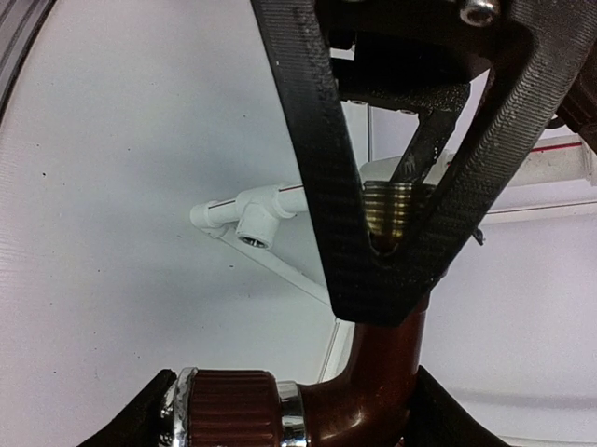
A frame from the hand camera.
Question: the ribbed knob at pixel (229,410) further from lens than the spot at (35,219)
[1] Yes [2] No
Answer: [2]

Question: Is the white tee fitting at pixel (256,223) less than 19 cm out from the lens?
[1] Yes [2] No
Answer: [2]

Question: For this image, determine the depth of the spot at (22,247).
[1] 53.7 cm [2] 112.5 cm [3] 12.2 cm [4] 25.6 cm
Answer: [4]

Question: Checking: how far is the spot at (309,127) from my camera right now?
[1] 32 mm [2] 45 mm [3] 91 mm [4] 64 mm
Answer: [4]

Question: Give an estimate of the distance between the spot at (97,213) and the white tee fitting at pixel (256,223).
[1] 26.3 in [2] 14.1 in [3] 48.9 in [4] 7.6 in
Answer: [4]

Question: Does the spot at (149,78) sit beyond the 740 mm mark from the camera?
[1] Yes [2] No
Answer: [2]

